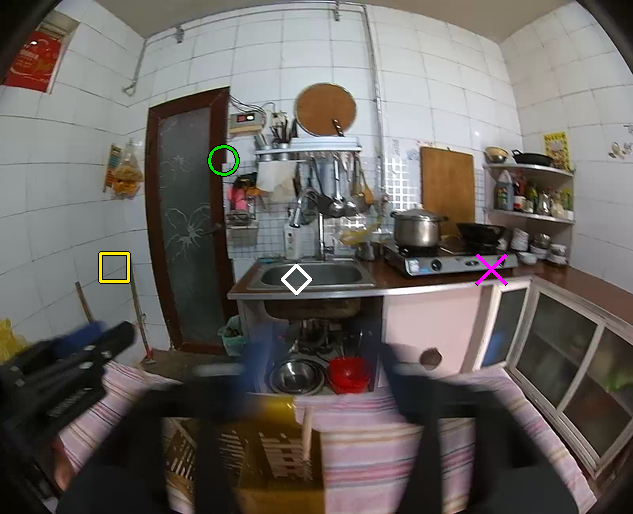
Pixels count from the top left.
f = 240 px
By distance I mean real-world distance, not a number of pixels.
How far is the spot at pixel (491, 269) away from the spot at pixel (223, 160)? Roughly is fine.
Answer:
1.6 metres
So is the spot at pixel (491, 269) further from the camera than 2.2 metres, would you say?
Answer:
no
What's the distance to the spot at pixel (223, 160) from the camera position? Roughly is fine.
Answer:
1.3 metres
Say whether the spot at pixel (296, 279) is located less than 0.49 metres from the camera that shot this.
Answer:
no
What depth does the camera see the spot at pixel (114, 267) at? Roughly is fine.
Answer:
1.3 metres
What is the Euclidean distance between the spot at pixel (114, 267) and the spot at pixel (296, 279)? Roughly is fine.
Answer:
1.4 metres
